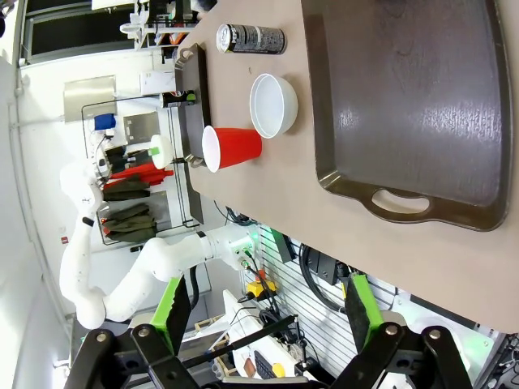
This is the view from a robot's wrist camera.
the red cup longest visible dimension: 13 centimetres.
the red cup aperture needed: 8 centimetres.
